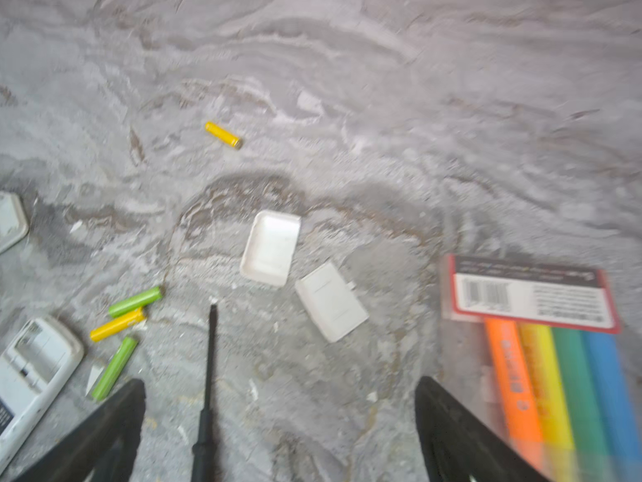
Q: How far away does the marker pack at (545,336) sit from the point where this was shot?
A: 193 millimeters
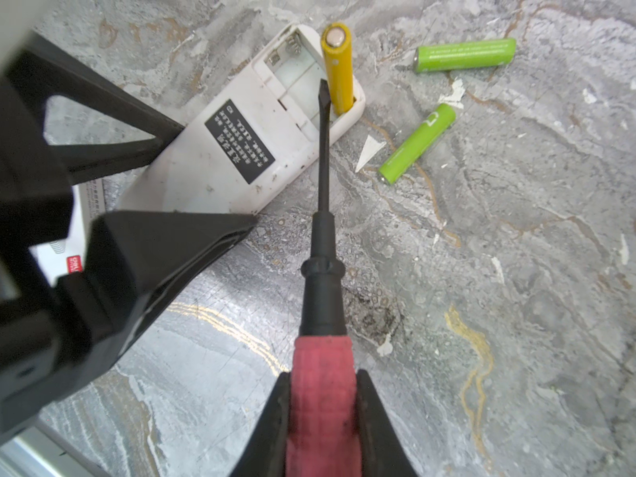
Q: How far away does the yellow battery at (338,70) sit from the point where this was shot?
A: 94 millimeters
